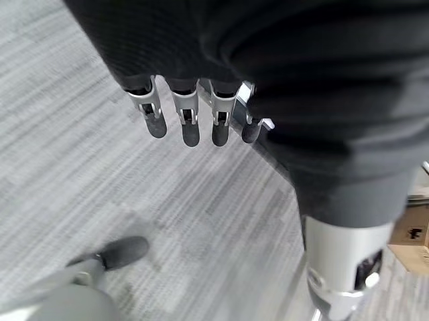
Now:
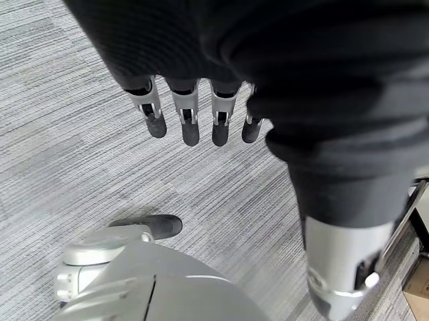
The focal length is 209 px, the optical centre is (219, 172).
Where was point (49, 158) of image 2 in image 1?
out of view
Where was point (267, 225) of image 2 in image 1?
[239, 218]
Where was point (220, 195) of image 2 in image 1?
[183, 202]
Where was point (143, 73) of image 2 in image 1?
on the gripper
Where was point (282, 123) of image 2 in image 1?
on the gripper
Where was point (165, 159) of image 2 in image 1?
[113, 180]
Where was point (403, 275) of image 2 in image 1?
hidden
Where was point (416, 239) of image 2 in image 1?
hidden
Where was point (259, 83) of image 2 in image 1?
on the gripper
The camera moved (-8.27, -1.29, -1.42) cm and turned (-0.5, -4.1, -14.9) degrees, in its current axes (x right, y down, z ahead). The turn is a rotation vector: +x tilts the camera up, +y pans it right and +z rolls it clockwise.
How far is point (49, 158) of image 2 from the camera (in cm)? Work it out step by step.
Match in image 1: out of view, so can't triangulate
Depth ≈ 47.7 cm
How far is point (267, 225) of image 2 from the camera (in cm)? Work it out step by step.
Match in image 1: (239, 218)
Lens distortion: small
Corrected for the turn = (239, 218) rotated by (0.5, 4.1, 14.9) degrees = (242, 222)
Disparity in x = 242 − 267 = -25 px
Pixels from centre = 242 − 219 = 23 px
Depth = (focal length × move right − pixels from centre × move ahead) ÷ disparity = (209 × (-8.27) − 23 × (-1.42)) ÷ (-25) = (-1728.43 − (-32.66)) ÷ (-25) = -1695.77 ÷ (-25) = 67.8 cm
